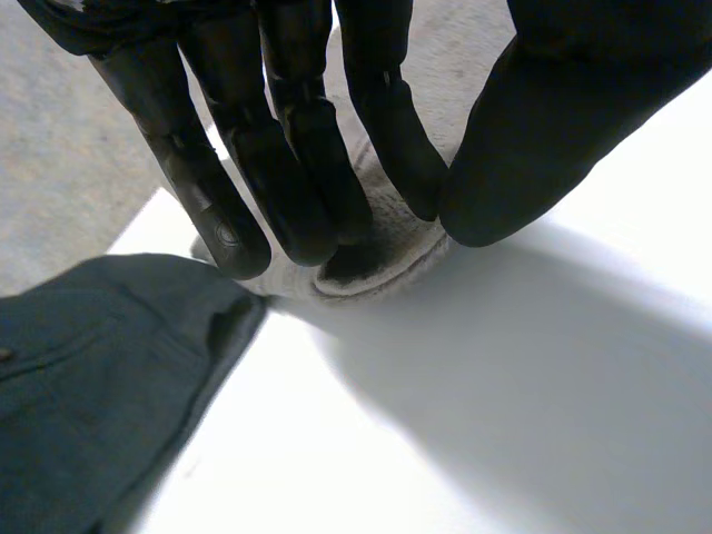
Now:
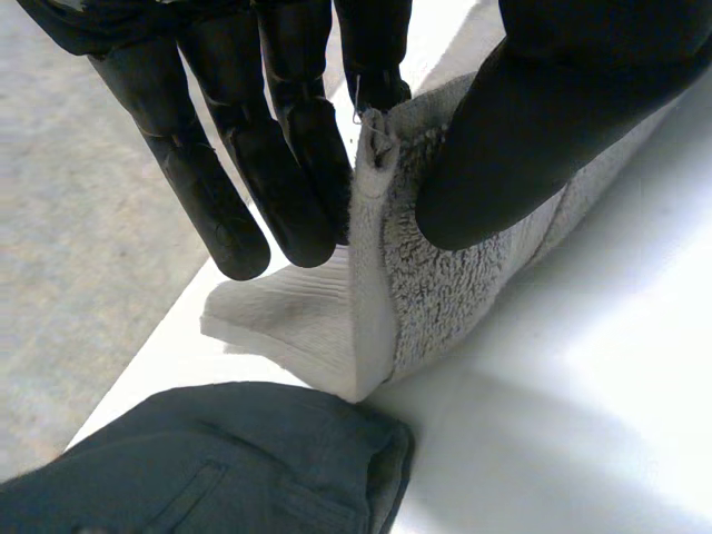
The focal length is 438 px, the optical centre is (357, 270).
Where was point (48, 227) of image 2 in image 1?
[29, 105]
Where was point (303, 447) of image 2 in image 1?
[178, 307]
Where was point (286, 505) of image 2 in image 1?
[157, 350]
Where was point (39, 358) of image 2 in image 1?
[29, 230]
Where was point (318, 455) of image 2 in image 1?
[186, 313]
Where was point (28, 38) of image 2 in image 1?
out of view
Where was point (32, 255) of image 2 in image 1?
[15, 132]
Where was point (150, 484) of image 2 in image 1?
[57, 324]
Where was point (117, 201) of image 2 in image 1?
[96, 85]
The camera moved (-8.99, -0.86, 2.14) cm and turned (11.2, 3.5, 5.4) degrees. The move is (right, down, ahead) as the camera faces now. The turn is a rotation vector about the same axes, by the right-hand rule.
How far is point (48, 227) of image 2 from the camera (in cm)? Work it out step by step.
Same point in image 1: (29, 105)
Lens distortion: small
Corrected for the turn = (29, 105) rotated by (-11.2, -3.5, -5.4) degrees = (-8, 224)
Disparity in x = -8 − 48 = -56 px
Pixels from centre = -8 − 357 = -365 px
Depth = (focal length × move right − pixels from centre × move ahead) ÷ disparity = (438 × (-8.99) − (-365) × 2.14) ÷ (-56) = (-3937.62 − (-781.1)) ÷ (-56) = -3156.52 ÷ (-56) = 56.4 cm
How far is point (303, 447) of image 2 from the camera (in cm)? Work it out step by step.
Same point in image 1: (178, 307)
Lens distortion: small
Corrected for the turn = (178, 307) rotated by (-11.2, -3.5, -5.4) degrees = (146, 418)
Disparity in x = 146 − 303 = -157 px
Pixels from centre = 146 − 357 = -211 px
Depth = (focal length × move right − pixels from centre × move ahead) ÷ disparity = (438 × (-8.99) − (-211) × 2.14) ÷ (-157) = (-3937.62 − (-451.54)) ÷ (-157) = -3486.08 ÷ (-157) = 22.2 cm
